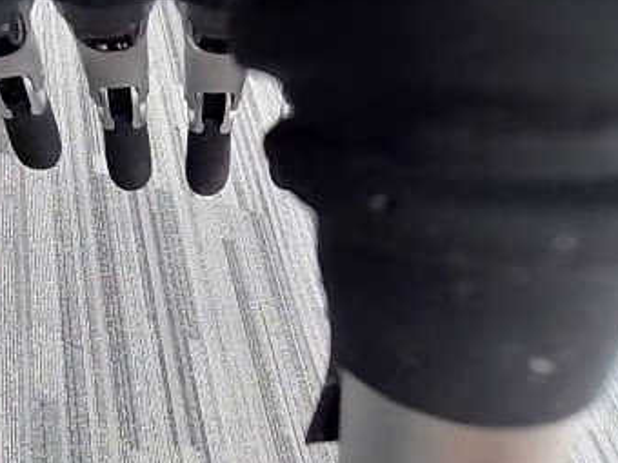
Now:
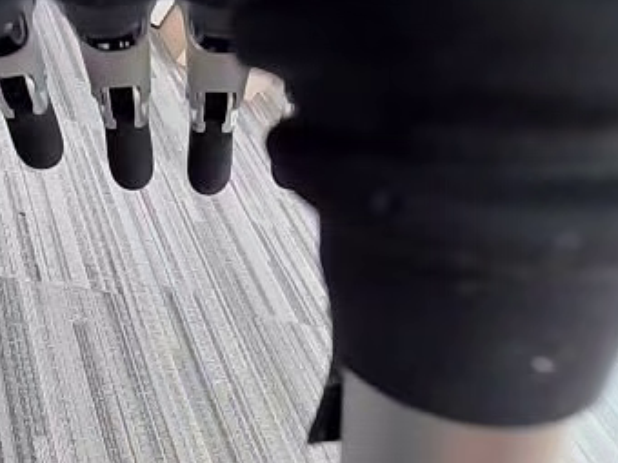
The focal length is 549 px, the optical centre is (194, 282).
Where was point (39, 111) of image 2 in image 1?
on the gripper
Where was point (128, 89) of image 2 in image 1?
on the gripper
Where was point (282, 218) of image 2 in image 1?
hidden
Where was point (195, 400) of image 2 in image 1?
hidden
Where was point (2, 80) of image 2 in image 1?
on the gripper
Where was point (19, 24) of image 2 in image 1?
on the gripper
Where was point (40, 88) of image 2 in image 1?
on the gripper
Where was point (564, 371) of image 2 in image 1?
on the gripper
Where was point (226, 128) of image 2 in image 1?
on the gripper
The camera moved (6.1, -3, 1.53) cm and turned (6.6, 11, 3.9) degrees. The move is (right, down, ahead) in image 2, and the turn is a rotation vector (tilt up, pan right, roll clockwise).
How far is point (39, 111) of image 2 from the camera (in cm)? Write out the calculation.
Match in image 1: it moves with the camera, so can't triangulate
Depth by eye ≈ 14.9 cm
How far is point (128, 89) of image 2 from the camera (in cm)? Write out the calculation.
Match in image 1: it moves with the camera, so can't triangulate
Depth by eye ≈ 15.8 cm
